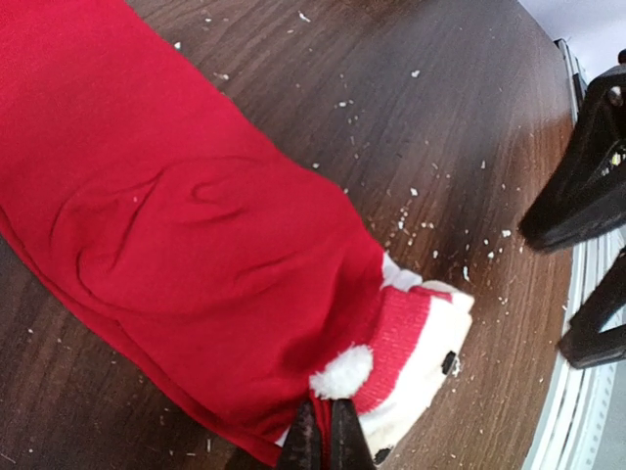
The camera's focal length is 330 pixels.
The spot at (x=234, y=390) lies at a distance from the red sock @ (x=196, y=225) of about 50 mm.
In this image, the depth of the spot at (x=341, y=175) is roughly 127 mm.
In this image, the depth of the spot at (x=556, y=139) is roughly 234 mm.
